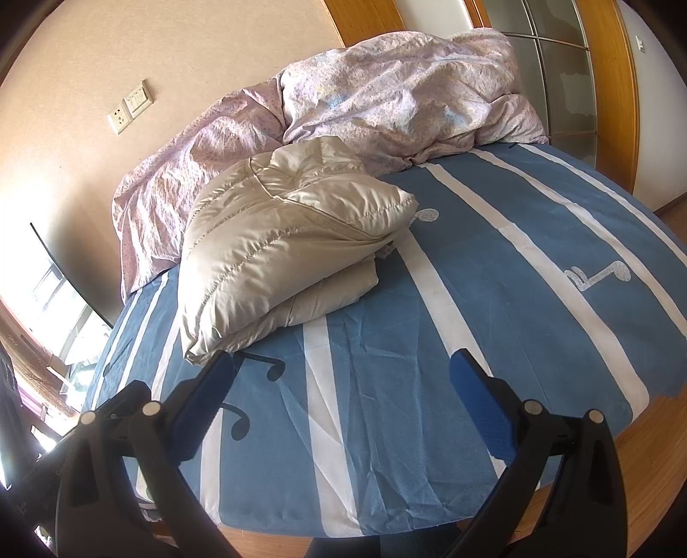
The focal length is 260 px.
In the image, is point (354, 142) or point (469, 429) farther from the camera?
point (354, 142)

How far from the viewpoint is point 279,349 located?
0.892ft

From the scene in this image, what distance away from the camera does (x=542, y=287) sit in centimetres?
20.4

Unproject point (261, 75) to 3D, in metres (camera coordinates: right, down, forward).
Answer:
(-0.198, -0.498, 0.476)

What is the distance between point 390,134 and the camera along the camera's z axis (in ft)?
1.466

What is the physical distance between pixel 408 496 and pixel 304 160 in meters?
0.396

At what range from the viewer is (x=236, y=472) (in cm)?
17.9

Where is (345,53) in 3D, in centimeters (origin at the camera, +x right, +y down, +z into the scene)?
(0.6, -43.7, 36.9)

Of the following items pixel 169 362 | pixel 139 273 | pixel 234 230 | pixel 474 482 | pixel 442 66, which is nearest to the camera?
pixel 474 482

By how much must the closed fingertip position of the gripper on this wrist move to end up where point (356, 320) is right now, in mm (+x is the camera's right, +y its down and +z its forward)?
(13, 4, 135)

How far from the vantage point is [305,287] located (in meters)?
0.258

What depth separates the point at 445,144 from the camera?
47.7 centimetres

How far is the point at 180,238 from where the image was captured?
50.7 centimetres

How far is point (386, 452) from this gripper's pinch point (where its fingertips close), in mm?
101

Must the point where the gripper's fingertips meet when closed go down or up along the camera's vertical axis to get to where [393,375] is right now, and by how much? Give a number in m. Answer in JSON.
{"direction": "down", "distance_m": 0.043}

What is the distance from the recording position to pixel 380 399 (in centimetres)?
19.6

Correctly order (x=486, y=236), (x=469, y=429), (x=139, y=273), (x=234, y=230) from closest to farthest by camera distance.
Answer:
1. (x=469, y=429)
2. (x=234, y=230)
3. (x=486, y=236)
4. (x=139, y=273)

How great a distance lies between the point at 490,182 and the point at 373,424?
15.48 inches

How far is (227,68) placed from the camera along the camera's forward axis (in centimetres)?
44.8

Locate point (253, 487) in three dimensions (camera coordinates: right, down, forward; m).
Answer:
(-0.077, 0.179, 0.165)

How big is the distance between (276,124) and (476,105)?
16.99 inches

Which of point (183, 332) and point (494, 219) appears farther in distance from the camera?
point (494, 219)

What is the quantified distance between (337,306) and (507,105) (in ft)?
1.866

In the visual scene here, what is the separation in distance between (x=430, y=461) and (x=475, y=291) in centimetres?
16.2

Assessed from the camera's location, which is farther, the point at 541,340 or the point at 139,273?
the point at 139,273

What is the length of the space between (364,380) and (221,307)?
0.146m

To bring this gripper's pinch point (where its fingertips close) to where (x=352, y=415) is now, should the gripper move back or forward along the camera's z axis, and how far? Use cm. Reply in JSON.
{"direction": "forward", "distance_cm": 6.5}
